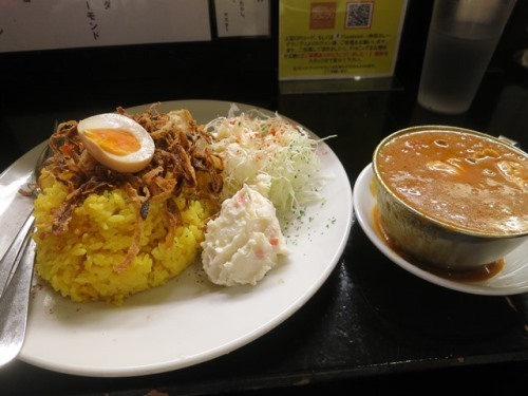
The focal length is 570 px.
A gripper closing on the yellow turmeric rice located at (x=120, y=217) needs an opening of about 11.4 cm.
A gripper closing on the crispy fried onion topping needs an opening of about 11.1 cm.
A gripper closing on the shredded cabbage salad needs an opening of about 7.8 cm.
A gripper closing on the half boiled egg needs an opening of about 3.4 cm.
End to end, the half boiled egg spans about 5.2 cm.
